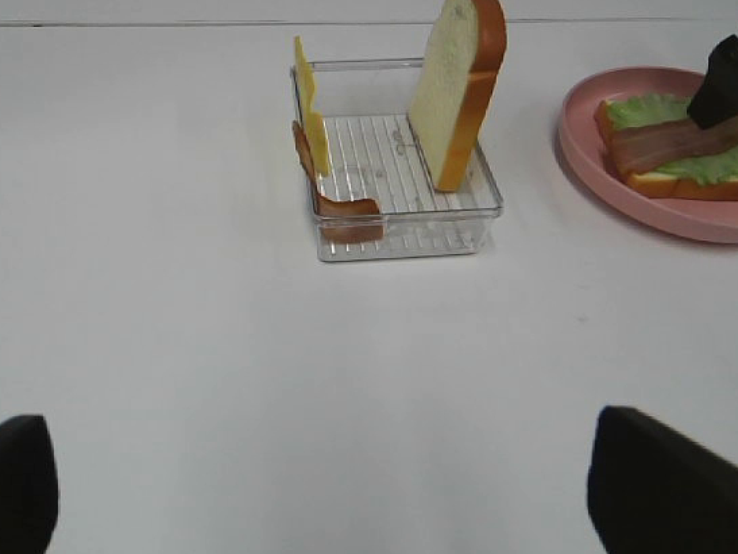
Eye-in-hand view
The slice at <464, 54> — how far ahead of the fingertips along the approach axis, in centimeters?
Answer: 39.1 centimeters.
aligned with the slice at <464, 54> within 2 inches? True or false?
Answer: False.
